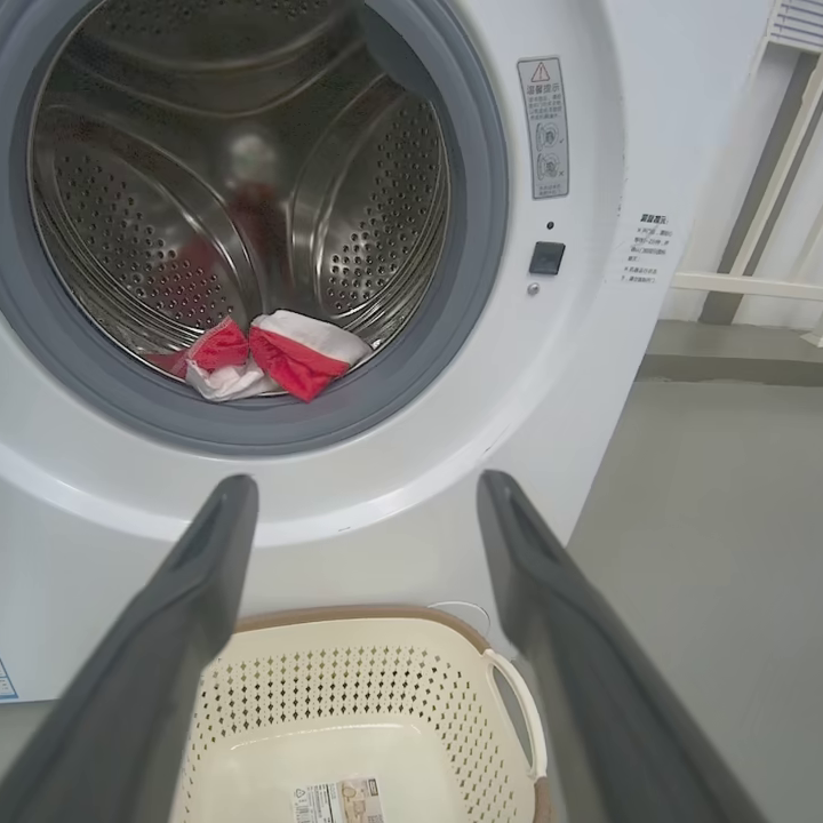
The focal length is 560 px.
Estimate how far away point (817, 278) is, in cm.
154.6
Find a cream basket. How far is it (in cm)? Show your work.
Location: (346, 693)
Edge pixels: (360, 608), (360, 780)
Size in pixels = 780 - 608 = 172 px
Physical size ≈ 17.3 cm
Distance = focal length · physical size / size in pixels = 560 · 17.3 / 172 = 56.3 cm
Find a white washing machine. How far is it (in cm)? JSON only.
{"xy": [397, 167], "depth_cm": 66.9}
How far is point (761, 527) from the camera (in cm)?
95.5
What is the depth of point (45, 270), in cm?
37.0
